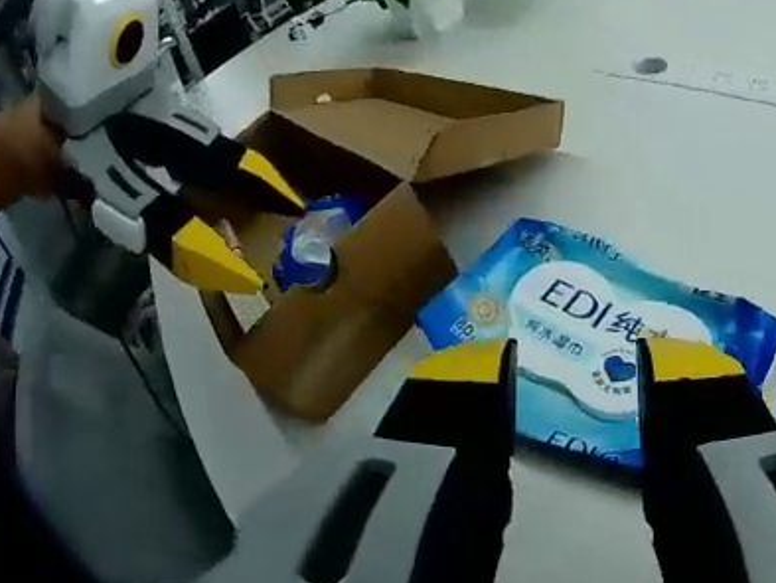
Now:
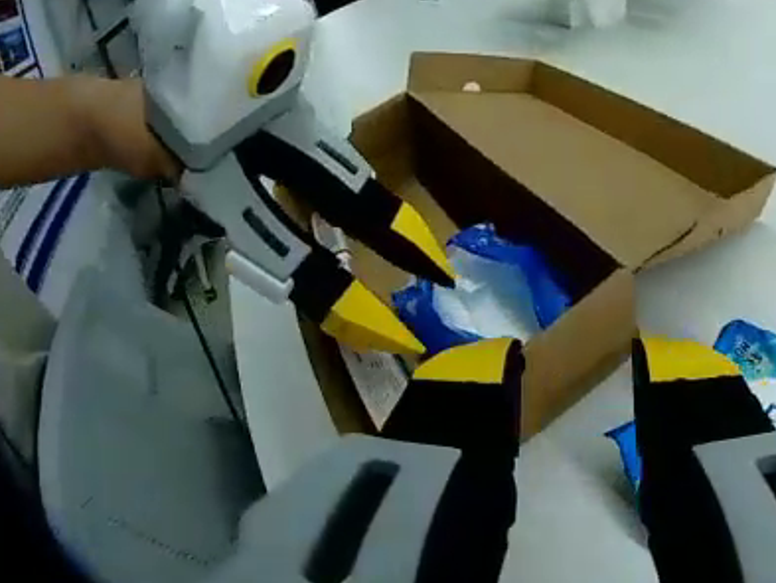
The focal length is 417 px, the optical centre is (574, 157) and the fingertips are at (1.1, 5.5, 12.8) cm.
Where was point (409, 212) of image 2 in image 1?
[255, 156]
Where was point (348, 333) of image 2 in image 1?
[190, 262]
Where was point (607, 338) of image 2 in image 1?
[406, 241]
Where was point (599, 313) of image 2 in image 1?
[389, 217]
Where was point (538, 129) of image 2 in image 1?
[376, 119]
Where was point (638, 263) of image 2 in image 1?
[413, 175]
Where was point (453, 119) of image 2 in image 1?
[304, 121]
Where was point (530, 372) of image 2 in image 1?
[344, 275]
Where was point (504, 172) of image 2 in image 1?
[339, 147]
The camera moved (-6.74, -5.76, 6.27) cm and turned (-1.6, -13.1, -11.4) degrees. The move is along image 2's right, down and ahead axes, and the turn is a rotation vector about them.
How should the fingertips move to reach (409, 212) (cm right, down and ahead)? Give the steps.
Same point in image 1: (255, 156)
Lens distortion: too large to triangulate
Estimated depth ~ 20.0 cm
Right of the camera ~ -8.4 cm
Down from the camera ~ 2.8 cm
From the fingertips = (right, down, depth) - fingertips = (-8.4, 2.8, 20.0) - (1.1, 5.5, 12.8) = (-9.5, -2.7, 7.2) cm
Would the fingertips close on that exact spot? no
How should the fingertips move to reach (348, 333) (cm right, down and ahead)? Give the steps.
Same point in image 1: (190, 262)
Lens distortion: too large to triangulate
Estimated depth ~ 15.0 cm
Right of the camera ~ -9.8 cm
Down from the camera ~ 7.6 cm
From the fingertips = (right, down, depth) - fingertips = (-9.8, 7.6, 15.0) - (1.1, 5.5, 12.8) = (-10.9, 2.1, 2.2) cm
Would the fingertips close on that exact spot? no
